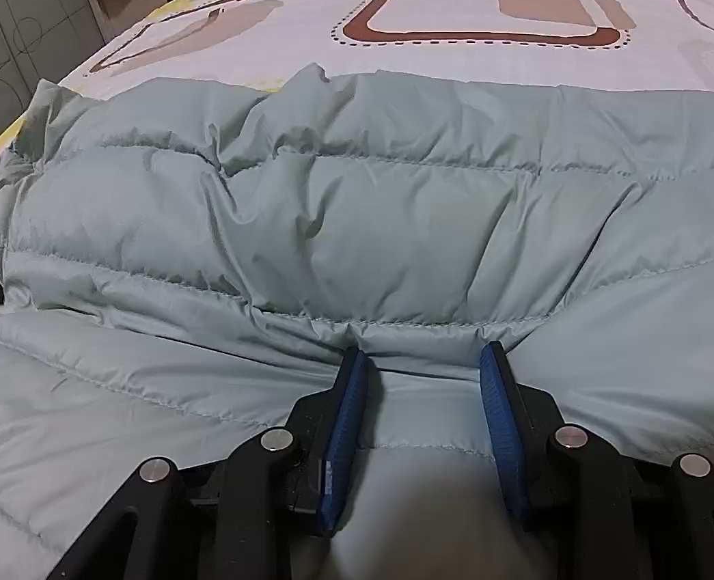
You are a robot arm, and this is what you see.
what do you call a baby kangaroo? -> a joey
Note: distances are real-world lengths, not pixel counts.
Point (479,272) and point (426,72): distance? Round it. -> 18 cm
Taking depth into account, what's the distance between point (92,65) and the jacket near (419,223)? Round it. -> 70 cm
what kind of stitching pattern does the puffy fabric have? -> it has stitched seams running across it that split it into puffy quilted bands.
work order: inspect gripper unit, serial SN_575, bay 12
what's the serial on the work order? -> the serial is SN_575.
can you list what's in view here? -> a puffy pale grey-green quilted item, a patterned cloth under it, and two black gripper fingers with blue pads.
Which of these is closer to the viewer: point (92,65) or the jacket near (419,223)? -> The jacket near (419,223)
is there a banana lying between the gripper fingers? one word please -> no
